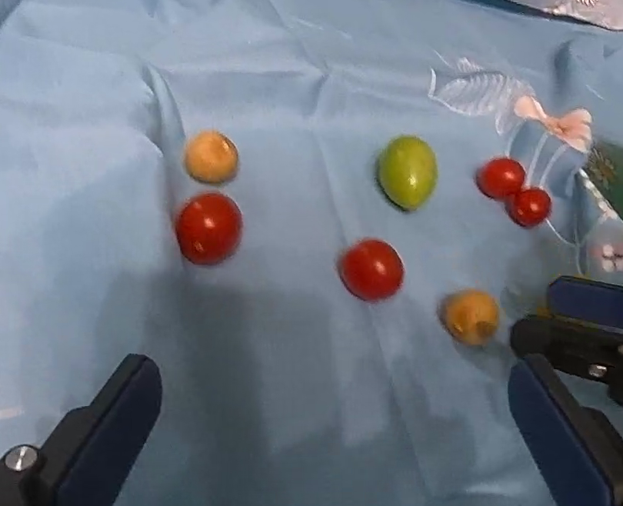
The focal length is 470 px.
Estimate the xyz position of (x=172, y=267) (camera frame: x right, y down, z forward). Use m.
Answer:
(-0.052, 0.006, 0.172)

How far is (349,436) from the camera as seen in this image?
17.6 centimetres

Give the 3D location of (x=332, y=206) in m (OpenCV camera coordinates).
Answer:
(0.011, -0.025, 0.252)

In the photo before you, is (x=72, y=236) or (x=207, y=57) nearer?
(x=72, y=236)

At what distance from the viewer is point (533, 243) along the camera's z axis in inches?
10.91

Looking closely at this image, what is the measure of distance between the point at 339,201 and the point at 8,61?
0.731 ft

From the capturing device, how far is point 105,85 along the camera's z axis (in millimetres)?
220

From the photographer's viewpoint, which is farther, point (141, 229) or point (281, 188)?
point (281, 188)

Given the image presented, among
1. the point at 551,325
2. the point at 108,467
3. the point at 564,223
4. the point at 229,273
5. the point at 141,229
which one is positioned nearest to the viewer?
the point at 108,467

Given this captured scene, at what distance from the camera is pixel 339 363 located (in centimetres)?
19.6

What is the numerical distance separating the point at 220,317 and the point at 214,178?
7.5 centimetres

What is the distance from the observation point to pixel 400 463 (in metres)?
0.17

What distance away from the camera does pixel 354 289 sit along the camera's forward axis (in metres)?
0.21

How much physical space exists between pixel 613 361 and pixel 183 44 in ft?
0.94

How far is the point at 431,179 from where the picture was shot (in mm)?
257

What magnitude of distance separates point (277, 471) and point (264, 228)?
0.382 ft

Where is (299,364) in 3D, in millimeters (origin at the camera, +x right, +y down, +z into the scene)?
(-5, 46, 191)

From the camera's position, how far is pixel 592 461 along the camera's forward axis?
2.66 inches

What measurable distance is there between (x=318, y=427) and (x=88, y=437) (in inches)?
4.36

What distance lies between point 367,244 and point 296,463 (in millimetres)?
100

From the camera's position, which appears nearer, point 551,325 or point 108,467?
point 108,467

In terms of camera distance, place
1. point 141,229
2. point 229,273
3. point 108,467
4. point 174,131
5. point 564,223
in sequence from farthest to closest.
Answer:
1. point 564,223
2. point 174,131
3. point 229,273
4. point 141,229
5. point 108,467

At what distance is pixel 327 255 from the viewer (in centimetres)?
23.1
